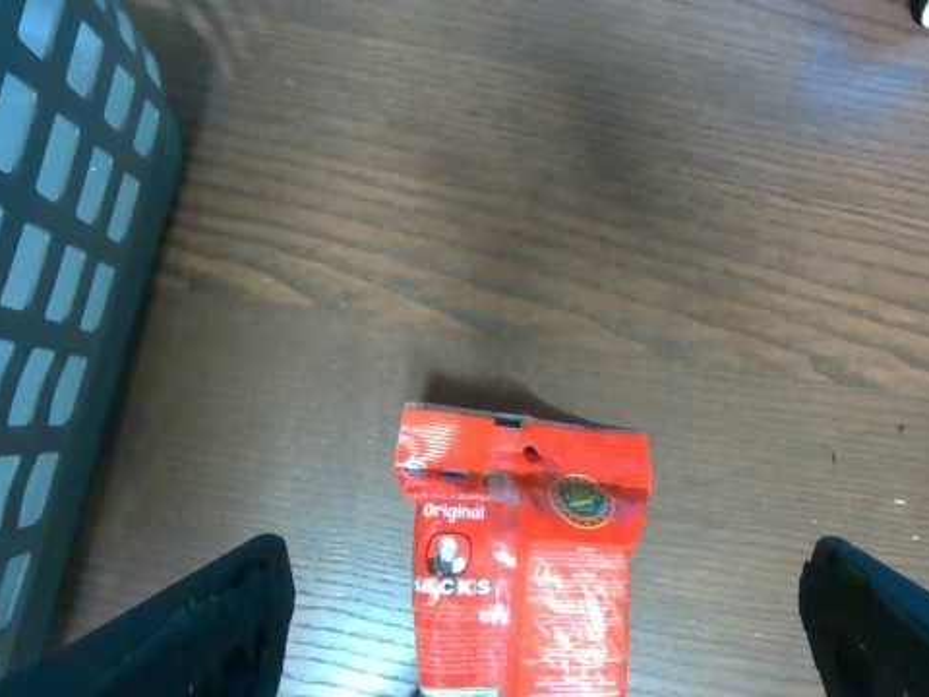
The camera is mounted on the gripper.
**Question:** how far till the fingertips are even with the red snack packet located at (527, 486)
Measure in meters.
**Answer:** ~0.135 meters

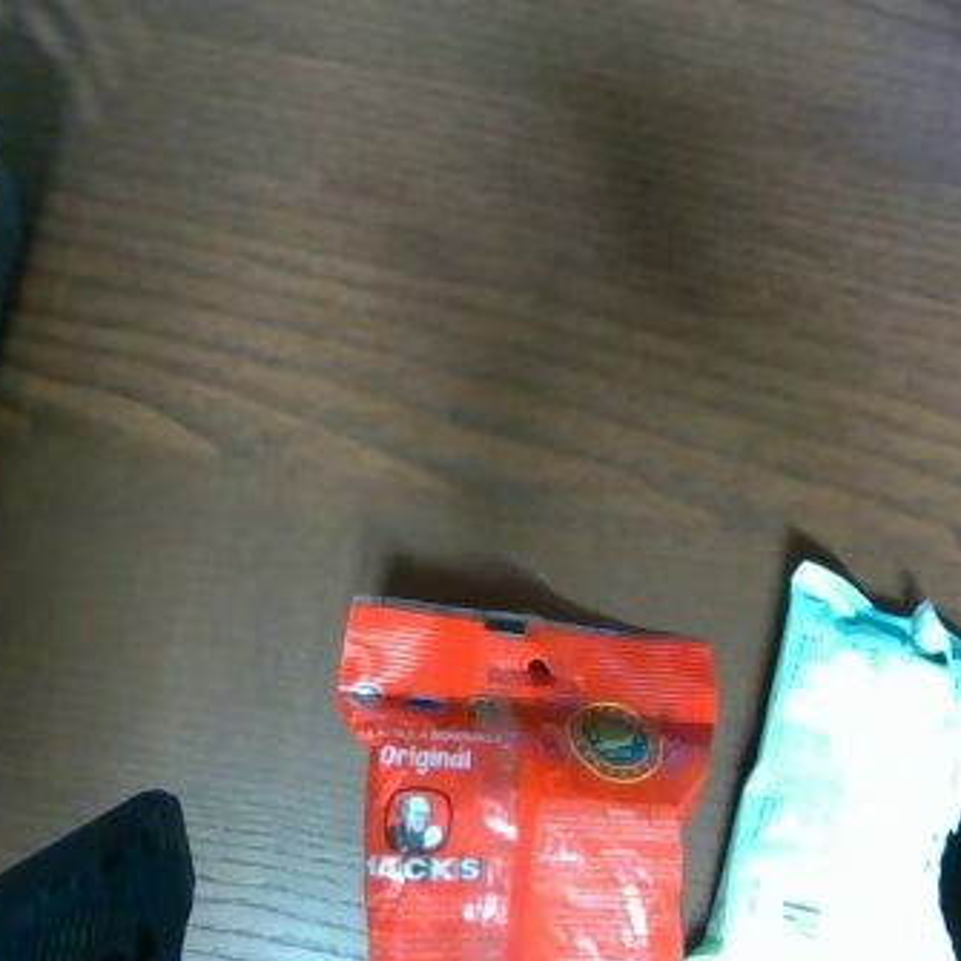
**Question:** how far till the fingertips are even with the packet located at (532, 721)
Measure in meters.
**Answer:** ~0.139 meters

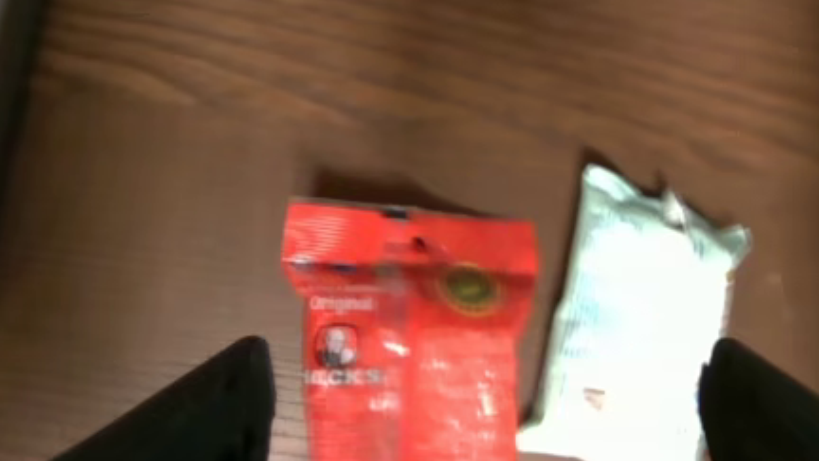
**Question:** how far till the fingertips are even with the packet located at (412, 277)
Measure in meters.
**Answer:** ~0.140 meters

